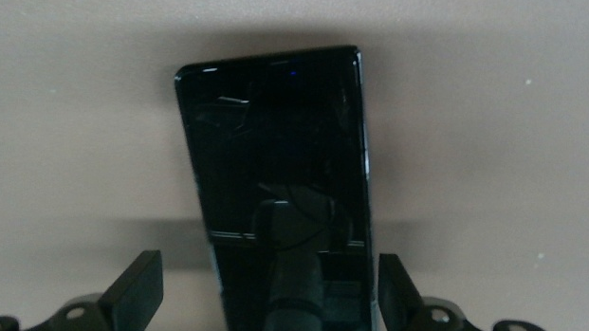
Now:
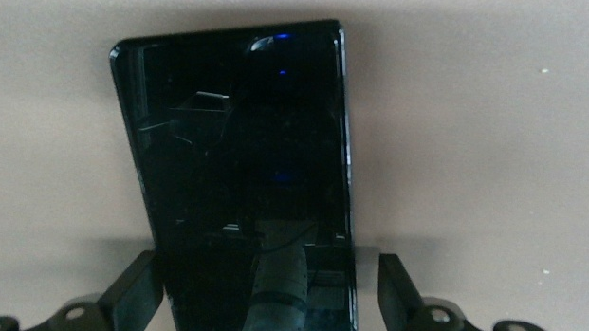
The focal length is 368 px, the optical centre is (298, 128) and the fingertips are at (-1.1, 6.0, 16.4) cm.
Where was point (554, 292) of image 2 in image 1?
[549, 275]
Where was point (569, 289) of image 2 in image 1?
[563, 272]
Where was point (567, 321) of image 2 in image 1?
[562, 302]
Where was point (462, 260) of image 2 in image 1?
[462, 244]
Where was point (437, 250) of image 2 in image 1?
[437, 235]
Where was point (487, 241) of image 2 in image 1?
[485, 227]
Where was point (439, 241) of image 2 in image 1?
[439, 227]
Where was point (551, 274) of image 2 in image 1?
[546, 258]
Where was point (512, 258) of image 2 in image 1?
[509, 243]
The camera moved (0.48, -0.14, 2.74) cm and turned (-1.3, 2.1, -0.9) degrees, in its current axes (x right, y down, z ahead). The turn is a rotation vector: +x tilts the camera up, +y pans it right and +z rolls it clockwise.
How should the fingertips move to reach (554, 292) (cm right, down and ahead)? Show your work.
Same point in image 1: (549, 275)
Lens distortion: small
Corrected for the turn = (549, 275) rotated by (1.3, -2.1, 0.9) degrees = (525, 266)
Disparity in x = 525 - 554 = -29 px
Pixels from centre = 525 - 298 = 227 px
Depth = (focal length · move right - pixels from centre · move ahead) / disparity = (368 · 0.48 - 227 · 2.74) / (-29) = (176.64 - 621.98) / (-29) = -445.34 / (-29) = 15.4 cm
Right of the camera ≈ 10.9 cm
Down from the camera ≈ 6.9 cm
From the fingertips = (right, down, depth) - fingertips = (10.9, 6.9, 15.4) - (-1.1, 6.0, 16.4) = (12.0, 0.9, -1.0) cm
Is that point where the fingertips would close? no
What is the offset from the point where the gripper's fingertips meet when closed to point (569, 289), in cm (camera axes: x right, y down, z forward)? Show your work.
Same point in image 1: (563, 272)
Lens distortion: small
Corrected for the turn = (563, 272) rotated by (1.3, -2.1, 0.9) degrees = (539, 263)
Disparity in x = 539 - 569 = -30 px
Pixels from centre = 539 - 298 = 241 px
Depth = (focal length · move right - pixels from centre · move ahead) / disparity = (368 · 0.48 - 241 · 2.74) / (-30) = (176.64 - 660.34) / (-30) = -483.7 / (-30) = 16.1 cm
Right of the camera ≈ 12.0 cm
Down from the camera ≈ 7.1 cm
From the fingertips = (right, down, depth) - fingertips = (12.0, 7.1, 16.1) - (-1.1, 6.0, 16.4) = (13.1, 1.1, -0.3) cm
Is that point where the fingertips would close? no
